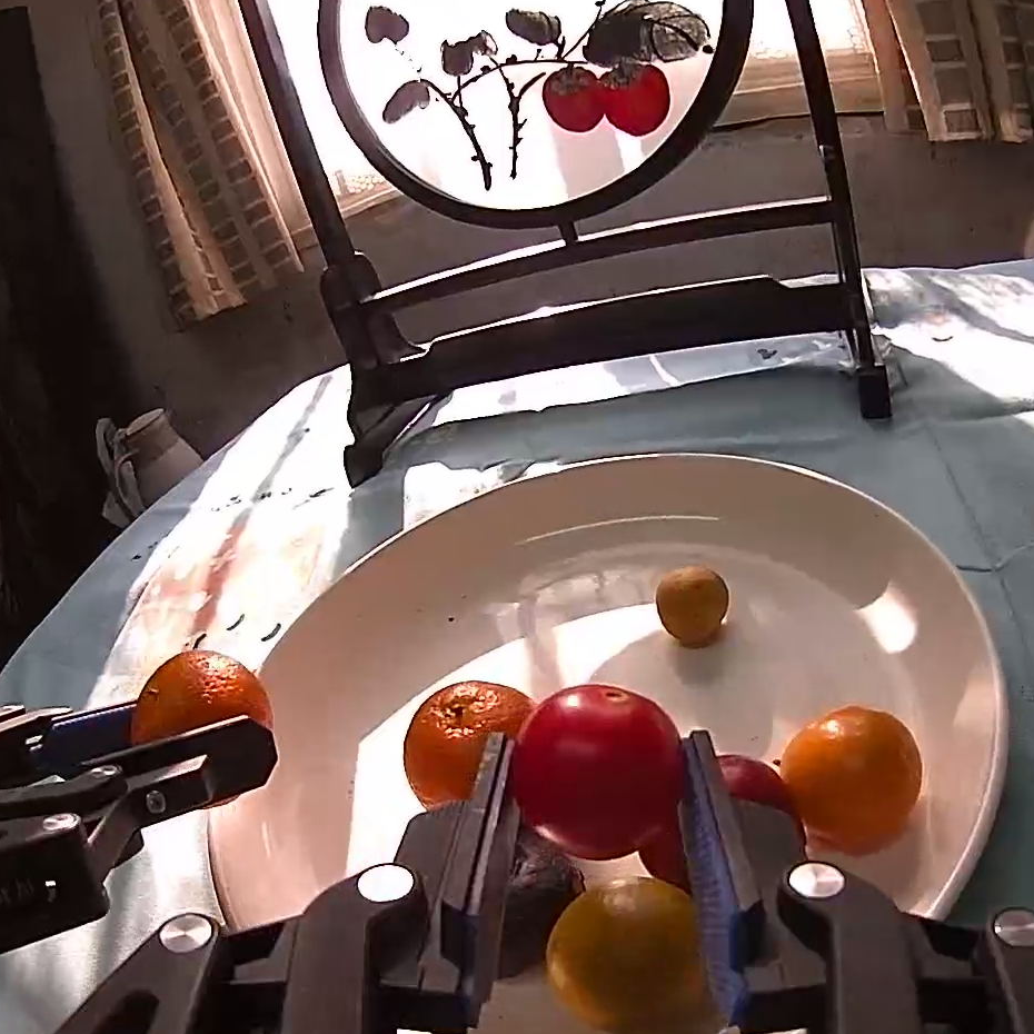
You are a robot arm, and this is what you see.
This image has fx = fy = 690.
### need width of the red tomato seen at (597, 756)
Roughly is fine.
Roughly 1 inch.

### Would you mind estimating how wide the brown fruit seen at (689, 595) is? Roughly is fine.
I'd estimate 1 inch.

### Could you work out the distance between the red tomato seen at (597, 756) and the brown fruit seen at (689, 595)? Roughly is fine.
Estimated: 5 inches.

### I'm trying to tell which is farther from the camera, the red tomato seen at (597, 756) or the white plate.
The white plate lies farther out.

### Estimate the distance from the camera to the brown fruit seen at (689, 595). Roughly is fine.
I'd estimate 9 inches.

